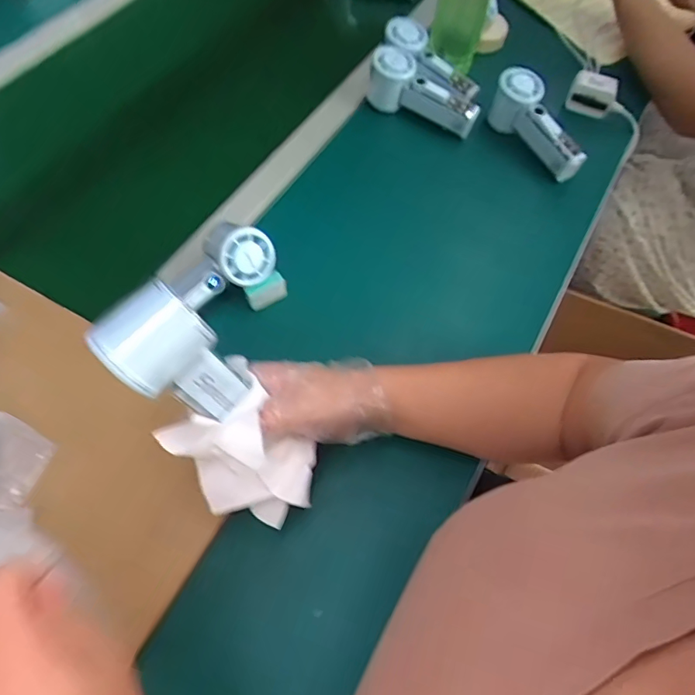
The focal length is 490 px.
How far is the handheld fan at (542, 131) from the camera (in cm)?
66.5
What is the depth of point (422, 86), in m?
0.652
